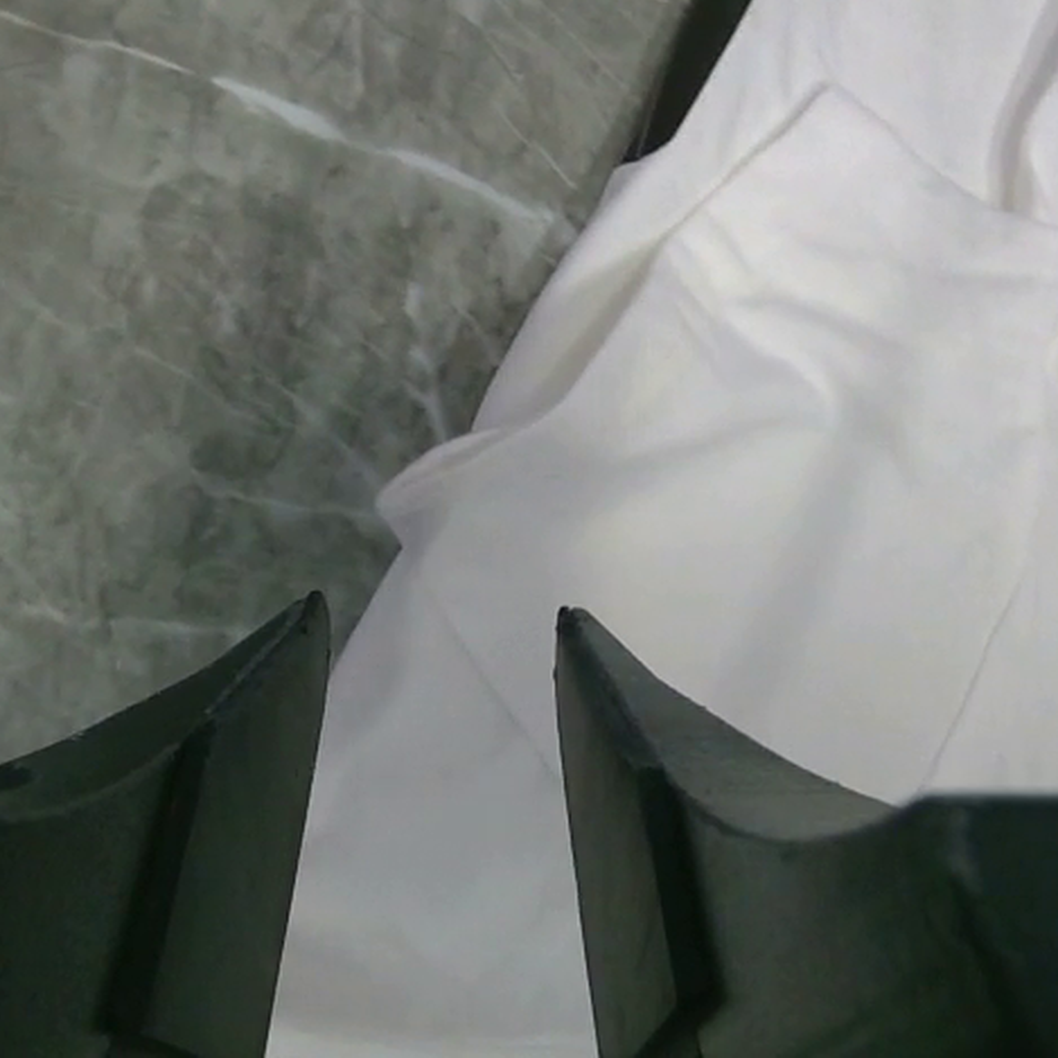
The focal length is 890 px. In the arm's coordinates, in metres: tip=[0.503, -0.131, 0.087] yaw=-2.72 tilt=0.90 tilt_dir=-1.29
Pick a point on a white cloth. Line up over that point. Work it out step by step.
White cloth: pixel (842, 416)
Spot straight below the gripper: (403, 595)
Error right in the picture ≈ 0.121 m
Error up in the picture ≈ 0.049 m
Picture right, in the arm's axes = (cos(yaw), sin(yaw)) = (cos(-2.72), sin(-2.72)) = (-0.912, -0.409)
Picture up, in the arm's axes = (-sin(yaw), cos(yaw)) = (0.409, -0.912)
Move = error right · picture right + error up · picture up = 0.121 · (-0.912, -0.409) + 0.049 · (0.409, -0.912) = (-0.090, -0.094) m
Goal = tip + move = (0.503, -0.131) + (-0.090, -0.094) = (0.413, -0.225) m
Length of the move = √((-0.090)² + (-0.094)²) = 0.130 m
Lined up to begin with (within 0.02 m)? 0.130 ≥ 0.02, so no
